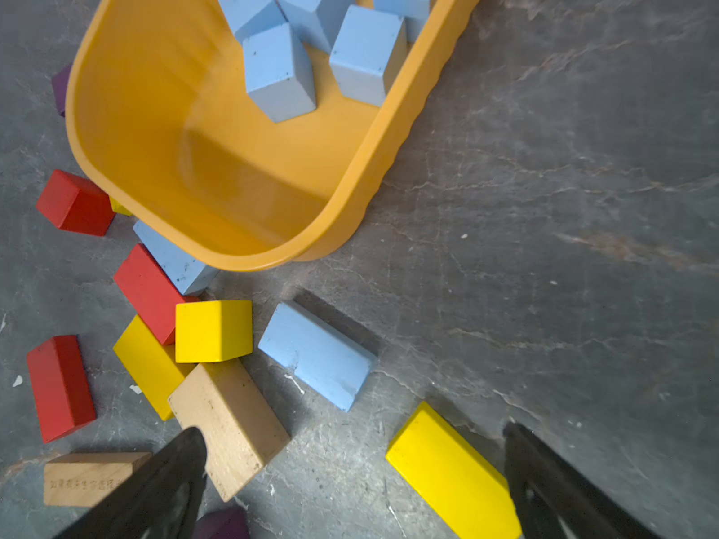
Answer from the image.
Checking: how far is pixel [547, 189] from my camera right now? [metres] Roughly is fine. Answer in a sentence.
Along the camera's viewing axis, pixel [547, 189] is 0.15 m out.

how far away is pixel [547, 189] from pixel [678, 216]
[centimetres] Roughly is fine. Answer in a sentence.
Between pixel [678, 216] and pixel [547, 189], the distance is 5 cm.

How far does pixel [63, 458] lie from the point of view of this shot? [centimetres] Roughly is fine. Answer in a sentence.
The depth of pixel [63, 458] is 20 cm.

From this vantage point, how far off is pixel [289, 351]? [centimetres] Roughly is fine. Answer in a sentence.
Relative to the camera, pixel [289, 351] sits at a depth of 16 cm.

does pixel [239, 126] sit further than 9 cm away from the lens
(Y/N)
Y

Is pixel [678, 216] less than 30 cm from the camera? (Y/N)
Y

